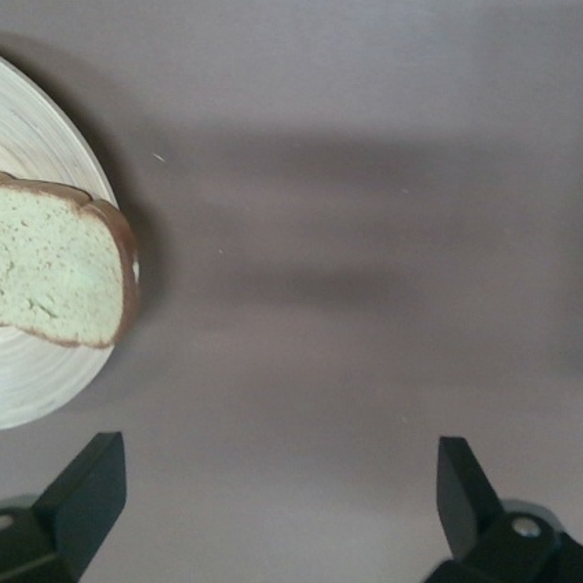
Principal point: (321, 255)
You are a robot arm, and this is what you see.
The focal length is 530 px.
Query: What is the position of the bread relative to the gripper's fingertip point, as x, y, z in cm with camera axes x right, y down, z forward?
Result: (-18.0, -5.5, 19.8)
